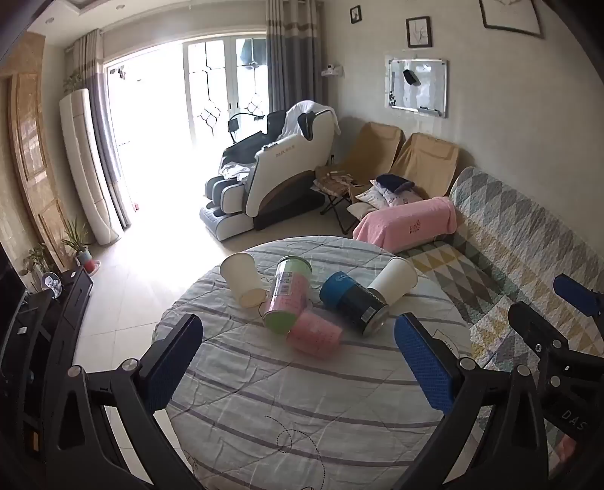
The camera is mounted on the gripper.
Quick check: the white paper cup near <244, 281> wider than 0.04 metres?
Yes
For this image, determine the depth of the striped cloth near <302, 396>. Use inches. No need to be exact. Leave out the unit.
11
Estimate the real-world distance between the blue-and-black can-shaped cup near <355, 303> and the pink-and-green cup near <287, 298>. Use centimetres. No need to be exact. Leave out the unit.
11
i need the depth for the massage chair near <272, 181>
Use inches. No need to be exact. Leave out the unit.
70
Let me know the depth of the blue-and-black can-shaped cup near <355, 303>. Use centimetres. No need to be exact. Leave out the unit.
35
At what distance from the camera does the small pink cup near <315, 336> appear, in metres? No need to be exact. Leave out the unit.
0.31
